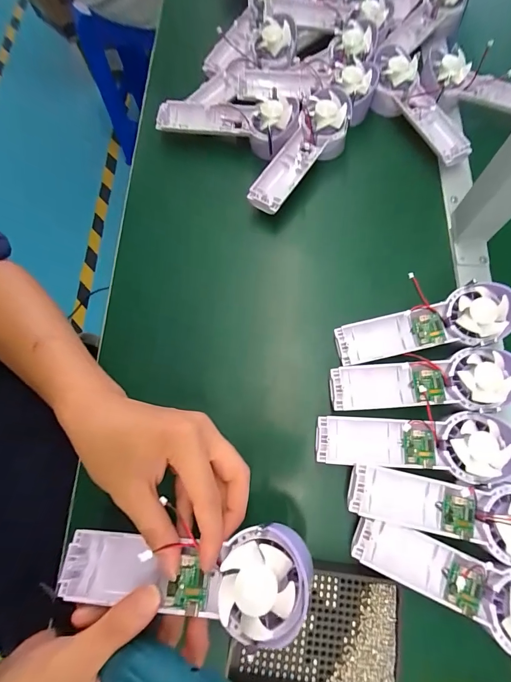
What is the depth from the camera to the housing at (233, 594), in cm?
22.7
